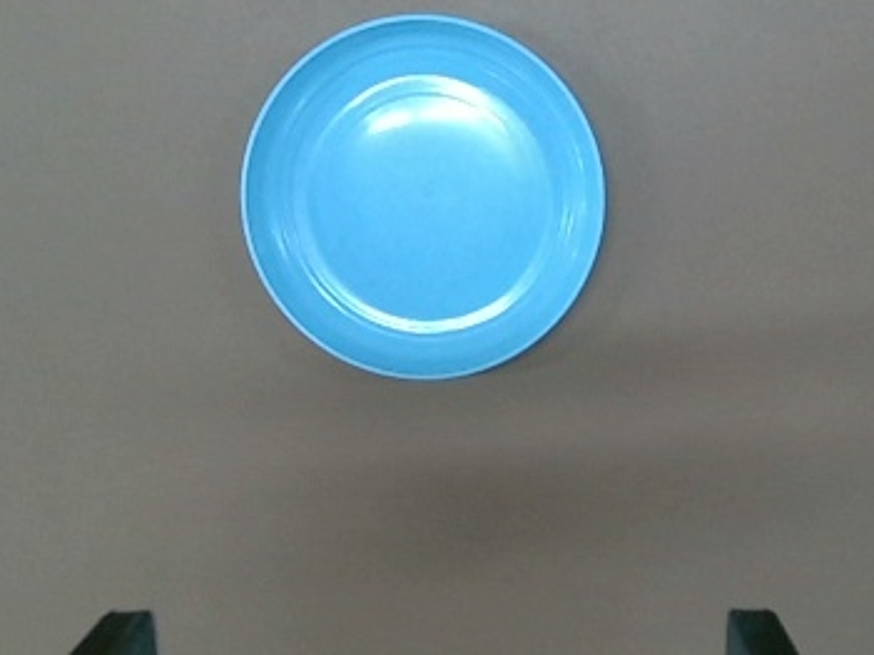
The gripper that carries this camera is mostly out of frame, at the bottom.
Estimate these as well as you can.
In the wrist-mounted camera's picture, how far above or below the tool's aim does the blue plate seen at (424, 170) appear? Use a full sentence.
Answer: In the gripper frame, the blue plate seen at (424, 170)'s up/down displacement from the approach line is 8.3 cm up.
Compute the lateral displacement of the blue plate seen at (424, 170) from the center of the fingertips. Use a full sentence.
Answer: The left-right offset of the blue plate seen at (424, 170) with respect to the end effector is 3.6 cm left.
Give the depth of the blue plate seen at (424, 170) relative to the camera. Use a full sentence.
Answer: The depth at the blue plate seen at (424, 170) is 53.9 cm.
